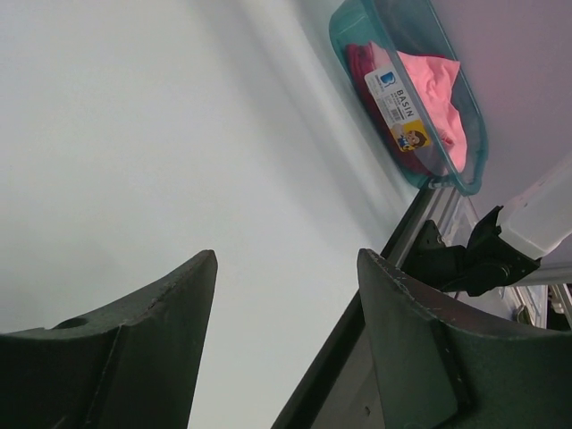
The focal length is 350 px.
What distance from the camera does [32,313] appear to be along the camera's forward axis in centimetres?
19.7

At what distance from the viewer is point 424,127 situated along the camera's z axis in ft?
1.548

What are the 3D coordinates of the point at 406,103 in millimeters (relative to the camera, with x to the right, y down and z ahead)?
(157, -153, 465)

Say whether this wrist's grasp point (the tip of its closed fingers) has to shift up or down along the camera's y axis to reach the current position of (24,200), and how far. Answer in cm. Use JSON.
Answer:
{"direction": "up", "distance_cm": 2.8}

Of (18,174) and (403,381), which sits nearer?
(403,381)

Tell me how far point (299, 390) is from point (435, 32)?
0.611 metres

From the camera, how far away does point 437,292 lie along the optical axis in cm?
9.9

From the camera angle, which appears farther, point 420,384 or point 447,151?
point 447,151

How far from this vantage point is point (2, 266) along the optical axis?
0.192 metres

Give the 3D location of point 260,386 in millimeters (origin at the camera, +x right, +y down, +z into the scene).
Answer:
(-24, 142, 291)

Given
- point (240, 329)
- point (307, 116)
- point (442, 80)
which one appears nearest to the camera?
point (240, 329)

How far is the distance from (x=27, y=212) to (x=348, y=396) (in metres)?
0.323

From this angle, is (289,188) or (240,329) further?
(289,188)

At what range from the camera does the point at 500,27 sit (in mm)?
566

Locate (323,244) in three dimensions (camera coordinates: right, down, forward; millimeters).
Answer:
(39, 30, 389)

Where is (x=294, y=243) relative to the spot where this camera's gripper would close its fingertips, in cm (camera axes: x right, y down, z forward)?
(0.7, 0.9, 20.7)

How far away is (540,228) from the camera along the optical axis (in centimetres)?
39.3

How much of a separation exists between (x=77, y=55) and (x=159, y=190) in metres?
0.109

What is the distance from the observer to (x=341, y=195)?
1.418 ft

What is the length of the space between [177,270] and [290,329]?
22.9 centimetres

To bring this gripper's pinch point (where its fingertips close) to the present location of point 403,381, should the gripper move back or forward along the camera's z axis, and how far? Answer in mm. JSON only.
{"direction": "back", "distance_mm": 56}

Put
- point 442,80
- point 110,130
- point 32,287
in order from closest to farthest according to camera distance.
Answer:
point 32,287
point 110,130
point 442,80

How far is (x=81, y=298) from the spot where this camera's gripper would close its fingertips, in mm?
147

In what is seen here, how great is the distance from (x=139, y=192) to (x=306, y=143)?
8.23 inches

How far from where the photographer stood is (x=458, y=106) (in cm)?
64.3

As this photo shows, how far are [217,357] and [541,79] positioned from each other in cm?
65.9

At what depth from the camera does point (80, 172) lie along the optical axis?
23.1 centimetres
